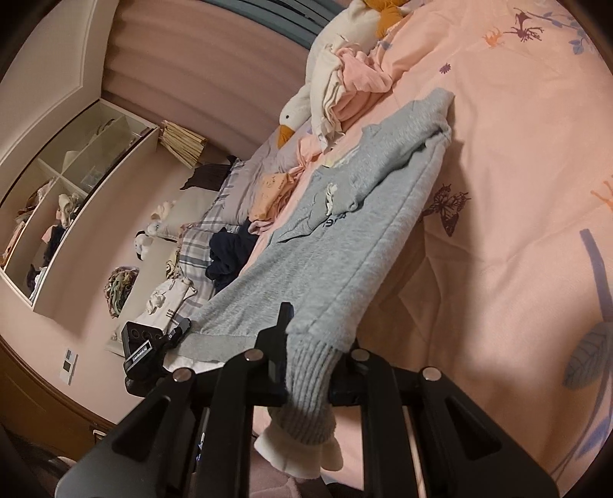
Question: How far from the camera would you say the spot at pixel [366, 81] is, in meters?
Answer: About 0.399 meters.

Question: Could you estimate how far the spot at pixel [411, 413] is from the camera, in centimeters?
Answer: About 6.3 centimeters.

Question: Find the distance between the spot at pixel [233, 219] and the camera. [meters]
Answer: About 1.124 meters.

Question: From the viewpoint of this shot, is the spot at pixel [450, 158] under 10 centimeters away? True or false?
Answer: False.

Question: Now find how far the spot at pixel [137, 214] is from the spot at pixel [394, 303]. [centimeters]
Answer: About 183.6 centimeters.

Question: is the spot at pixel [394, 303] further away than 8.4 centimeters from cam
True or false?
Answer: True.

